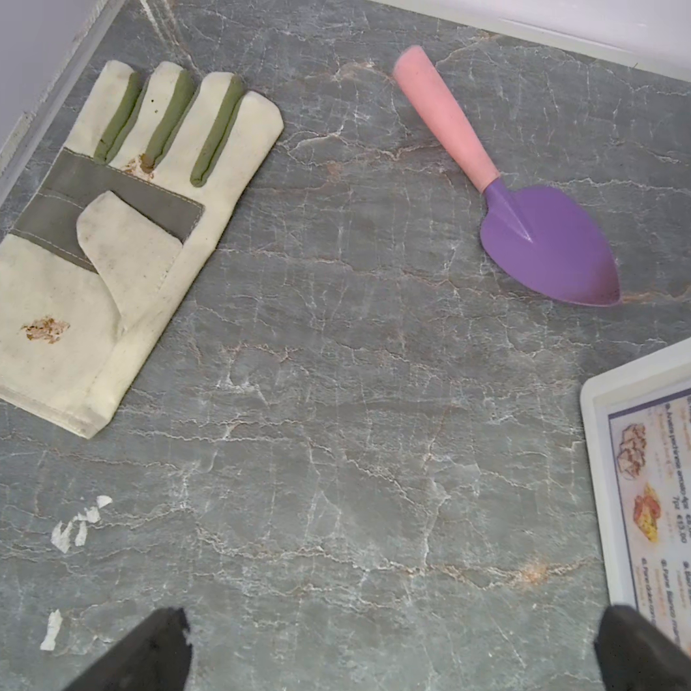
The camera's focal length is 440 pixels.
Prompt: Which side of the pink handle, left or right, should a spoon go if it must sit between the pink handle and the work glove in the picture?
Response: left

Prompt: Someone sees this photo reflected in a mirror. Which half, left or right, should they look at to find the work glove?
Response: right

